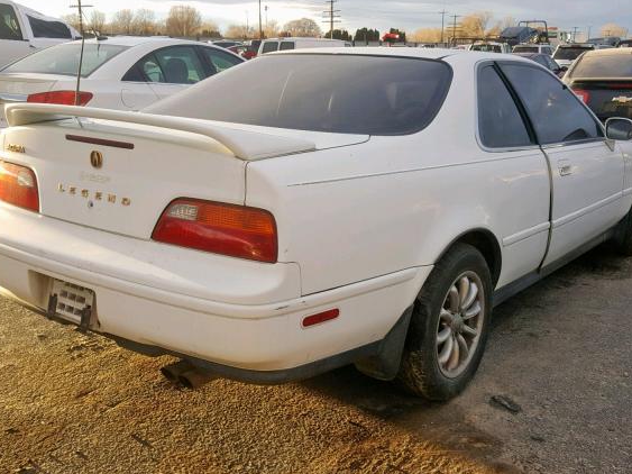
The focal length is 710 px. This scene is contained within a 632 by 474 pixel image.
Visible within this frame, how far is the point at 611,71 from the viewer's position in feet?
28.8

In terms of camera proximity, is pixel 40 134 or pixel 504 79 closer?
pixel 40 134

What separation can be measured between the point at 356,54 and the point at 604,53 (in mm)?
7002

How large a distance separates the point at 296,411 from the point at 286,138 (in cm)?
116

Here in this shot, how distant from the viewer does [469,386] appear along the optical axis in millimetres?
3196

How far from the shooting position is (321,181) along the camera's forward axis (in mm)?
2324

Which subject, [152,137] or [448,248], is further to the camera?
[448,248]

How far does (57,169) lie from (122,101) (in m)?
3.96

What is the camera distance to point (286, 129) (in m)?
2.93

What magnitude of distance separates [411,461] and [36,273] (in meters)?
1.54

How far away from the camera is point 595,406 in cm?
302

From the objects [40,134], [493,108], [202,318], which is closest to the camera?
[202,318]

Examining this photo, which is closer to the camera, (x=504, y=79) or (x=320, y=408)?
(x=320, y=408)

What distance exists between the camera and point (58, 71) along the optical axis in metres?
6.48

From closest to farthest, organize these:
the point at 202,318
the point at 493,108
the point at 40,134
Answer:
the point at 202,318, the point at 40,134, the point at 493,108

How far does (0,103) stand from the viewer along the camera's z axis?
6.27 m

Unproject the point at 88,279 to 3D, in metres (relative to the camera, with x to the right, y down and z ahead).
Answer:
(-0.78, 0.14, 2.44)

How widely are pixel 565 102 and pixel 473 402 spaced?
2.11 m

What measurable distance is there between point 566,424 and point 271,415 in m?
1.19

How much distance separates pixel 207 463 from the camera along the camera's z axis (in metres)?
2.54

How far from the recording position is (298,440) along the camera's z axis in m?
2.70

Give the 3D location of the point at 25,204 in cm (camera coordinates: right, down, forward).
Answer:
(-114, -13, 280)

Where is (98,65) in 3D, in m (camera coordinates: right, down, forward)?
(-1.99, -1.56, 6.53)
